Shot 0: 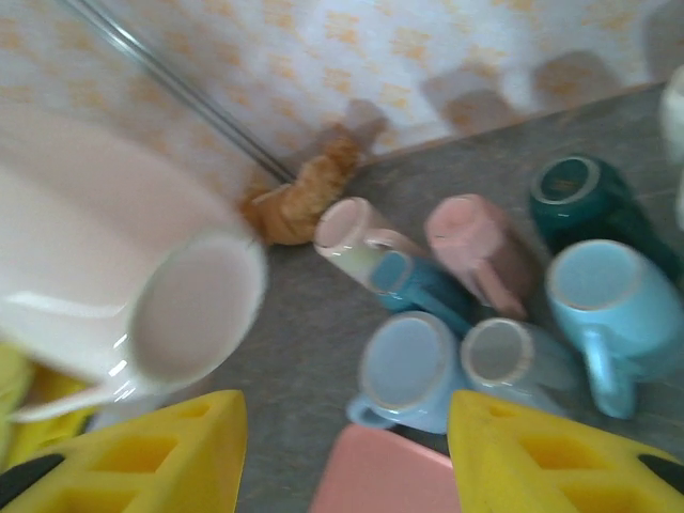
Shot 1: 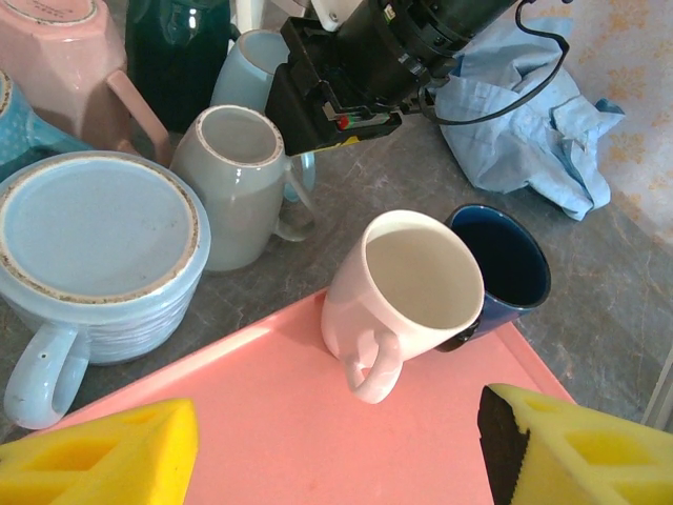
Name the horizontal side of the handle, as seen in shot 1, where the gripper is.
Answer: Right.
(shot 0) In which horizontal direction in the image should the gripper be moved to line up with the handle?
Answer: Right.
